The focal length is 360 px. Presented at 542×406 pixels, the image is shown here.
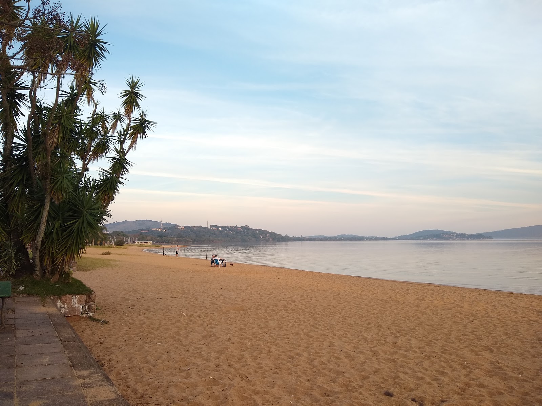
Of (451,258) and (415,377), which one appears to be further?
(451,258)

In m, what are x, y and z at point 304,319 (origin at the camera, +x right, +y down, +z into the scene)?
(0.74, 2.61, 8.10)

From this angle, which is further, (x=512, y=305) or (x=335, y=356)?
(x=512, y=305)

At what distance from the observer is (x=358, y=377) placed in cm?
483

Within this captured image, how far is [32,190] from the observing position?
26.1 ft

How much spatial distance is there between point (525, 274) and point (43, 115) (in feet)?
89.7

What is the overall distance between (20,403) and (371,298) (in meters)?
10.3

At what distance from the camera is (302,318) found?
8.22m

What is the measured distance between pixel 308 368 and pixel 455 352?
2769 millimetres

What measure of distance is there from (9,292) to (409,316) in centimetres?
813

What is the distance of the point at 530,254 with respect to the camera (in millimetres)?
46688

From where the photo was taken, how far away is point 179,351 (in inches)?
217

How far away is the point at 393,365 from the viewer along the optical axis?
5312 millimetres

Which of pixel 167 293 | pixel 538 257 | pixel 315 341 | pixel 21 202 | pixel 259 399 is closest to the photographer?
pixel 259 399

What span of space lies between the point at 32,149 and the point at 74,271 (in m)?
9.05

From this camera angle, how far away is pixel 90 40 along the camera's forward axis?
804 centimetres

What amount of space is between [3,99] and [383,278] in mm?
20187

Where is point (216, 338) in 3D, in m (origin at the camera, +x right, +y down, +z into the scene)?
(-0.94, 2.35, 6.29)

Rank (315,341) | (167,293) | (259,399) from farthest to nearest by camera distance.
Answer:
(167,293), (315,341), (259,399)

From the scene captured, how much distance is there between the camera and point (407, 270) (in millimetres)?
27625

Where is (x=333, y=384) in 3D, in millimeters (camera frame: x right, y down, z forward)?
(791, 2285, 4578)

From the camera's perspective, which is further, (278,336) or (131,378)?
(278,336)

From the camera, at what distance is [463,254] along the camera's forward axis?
158 feet
